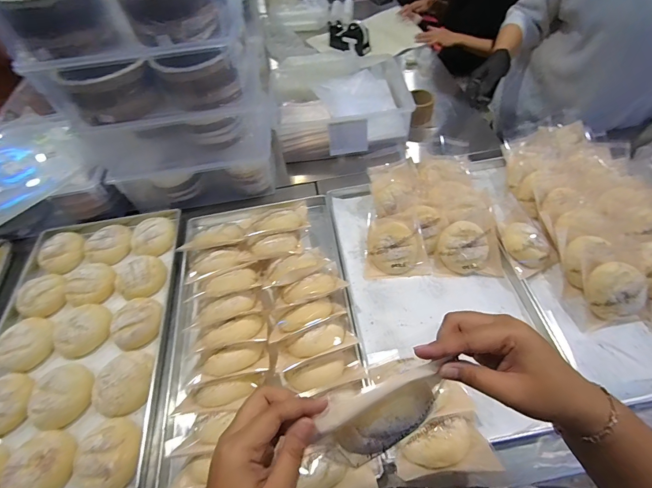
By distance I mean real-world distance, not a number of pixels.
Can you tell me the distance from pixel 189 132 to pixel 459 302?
67.1 cm

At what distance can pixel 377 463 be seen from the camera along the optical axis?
0.50 meters

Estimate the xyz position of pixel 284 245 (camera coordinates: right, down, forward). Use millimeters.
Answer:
(-82, 3, 698)

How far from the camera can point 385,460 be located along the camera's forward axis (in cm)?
49.5

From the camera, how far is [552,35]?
0.84m

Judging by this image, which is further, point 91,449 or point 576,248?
point 576,248

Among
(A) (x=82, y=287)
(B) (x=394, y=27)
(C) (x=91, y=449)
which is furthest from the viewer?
(B) (x=394, y=27)

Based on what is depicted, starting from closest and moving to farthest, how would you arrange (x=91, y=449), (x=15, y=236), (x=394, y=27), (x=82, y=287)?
(x=91, y=449) < (x=82, y=287) < (x=15, y=236) < (x=394, y=27)

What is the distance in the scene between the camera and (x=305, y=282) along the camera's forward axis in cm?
63.2

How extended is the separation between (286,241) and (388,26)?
1059 millimetres

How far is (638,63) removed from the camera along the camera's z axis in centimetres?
73.2

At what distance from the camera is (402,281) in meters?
0.69

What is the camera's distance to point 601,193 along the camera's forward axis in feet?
2.24

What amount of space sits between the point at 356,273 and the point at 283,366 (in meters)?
0.24

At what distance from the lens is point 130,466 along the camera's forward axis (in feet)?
1.74

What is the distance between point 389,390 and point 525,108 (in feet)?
3.23

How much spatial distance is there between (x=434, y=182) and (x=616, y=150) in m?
0.41

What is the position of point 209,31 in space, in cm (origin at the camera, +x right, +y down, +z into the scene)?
(-19.0, -34.8, 55.9)

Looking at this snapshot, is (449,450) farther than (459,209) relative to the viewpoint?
No

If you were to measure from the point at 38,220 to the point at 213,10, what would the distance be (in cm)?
71.1

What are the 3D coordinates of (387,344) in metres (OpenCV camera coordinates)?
(0.111, 0.179, 0.610)

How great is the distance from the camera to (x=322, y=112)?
958 mm

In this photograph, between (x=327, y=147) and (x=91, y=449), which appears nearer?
(x=91, y=449)
